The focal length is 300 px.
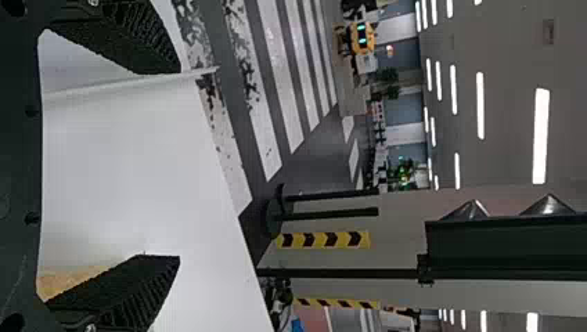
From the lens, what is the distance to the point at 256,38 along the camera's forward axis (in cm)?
264.9

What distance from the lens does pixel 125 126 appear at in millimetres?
378

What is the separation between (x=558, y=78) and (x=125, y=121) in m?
3.96

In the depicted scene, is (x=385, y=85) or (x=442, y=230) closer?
(x=442, y=230)

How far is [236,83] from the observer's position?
2.22 m

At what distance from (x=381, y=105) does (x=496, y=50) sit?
8.75 m

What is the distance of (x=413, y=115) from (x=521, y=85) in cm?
975.1

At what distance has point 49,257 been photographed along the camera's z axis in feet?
0.93

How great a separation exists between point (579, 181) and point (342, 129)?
4324mm

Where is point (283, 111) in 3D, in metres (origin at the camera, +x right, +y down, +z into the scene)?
(-0.109, -0.554, 3.121)

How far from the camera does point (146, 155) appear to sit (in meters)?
0.41

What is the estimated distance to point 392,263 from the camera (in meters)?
2.31

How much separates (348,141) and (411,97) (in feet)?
24.97

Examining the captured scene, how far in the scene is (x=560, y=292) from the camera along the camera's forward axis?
202.9 centimetres

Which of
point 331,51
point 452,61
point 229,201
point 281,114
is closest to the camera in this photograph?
point 229,201

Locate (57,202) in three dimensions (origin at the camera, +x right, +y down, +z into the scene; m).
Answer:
(-0.234, 0.038, 0.294)

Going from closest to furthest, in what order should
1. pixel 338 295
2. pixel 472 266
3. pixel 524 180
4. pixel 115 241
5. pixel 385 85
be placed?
1. pixel 115 241
2. pixel 472 266
3. pixel 338 295
4. pixel 524 180
5. pixel 385 85

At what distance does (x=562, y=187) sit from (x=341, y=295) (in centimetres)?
202.2

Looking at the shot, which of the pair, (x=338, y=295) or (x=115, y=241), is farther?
(x=338, y=295)

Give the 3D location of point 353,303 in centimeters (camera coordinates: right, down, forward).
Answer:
(51.0, 118.4, 253.9)

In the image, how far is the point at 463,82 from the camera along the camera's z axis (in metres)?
6.70

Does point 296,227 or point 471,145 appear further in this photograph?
point 471,145

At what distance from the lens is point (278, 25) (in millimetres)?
3270
